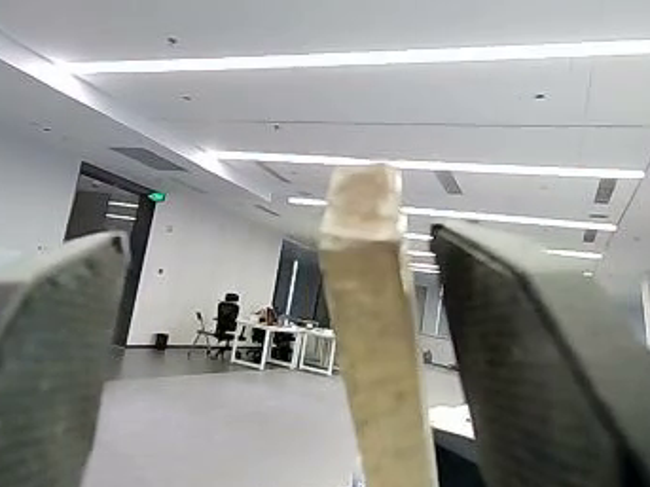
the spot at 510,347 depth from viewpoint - 8 cm
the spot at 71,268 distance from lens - 8 cm
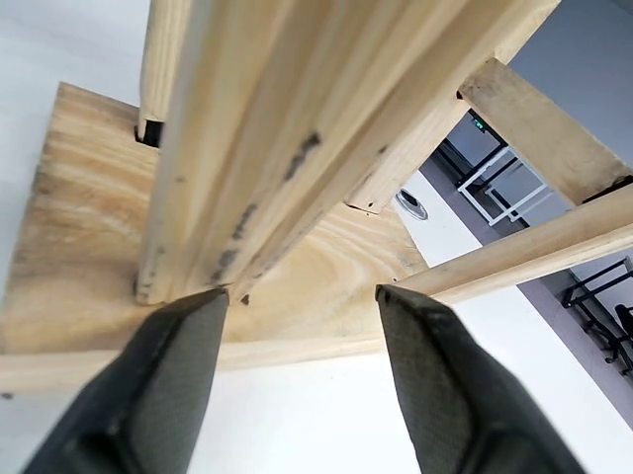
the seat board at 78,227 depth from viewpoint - 12 cm
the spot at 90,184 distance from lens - 13 cm
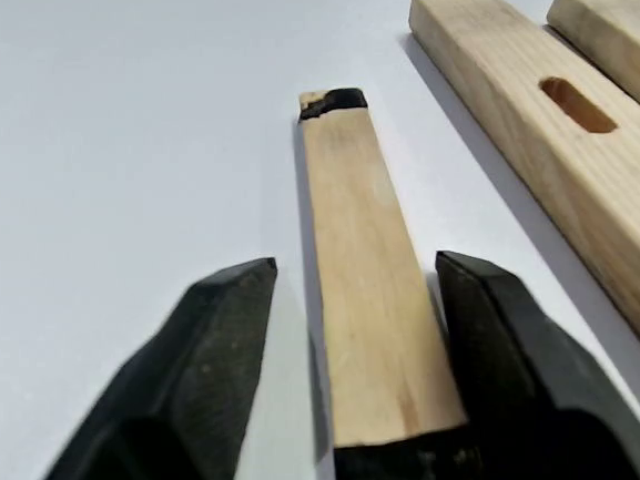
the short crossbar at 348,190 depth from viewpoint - 11 cm
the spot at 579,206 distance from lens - 10 cm
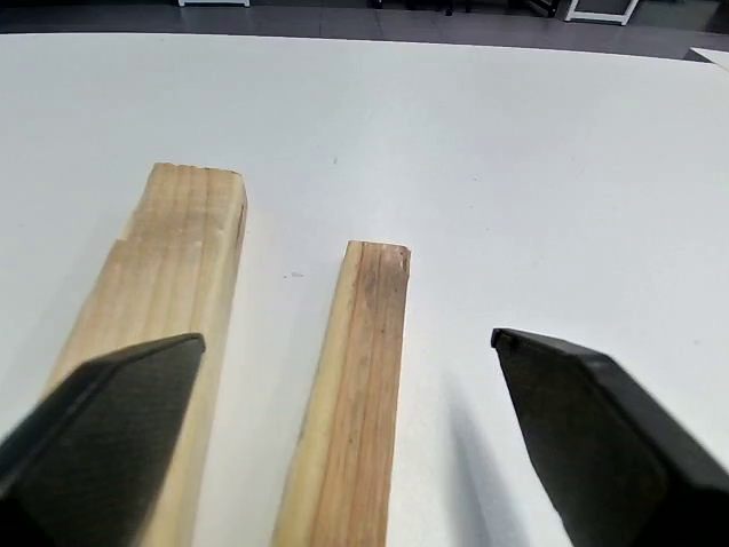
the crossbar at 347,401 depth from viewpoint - 10 cm
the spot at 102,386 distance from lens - 6 cm
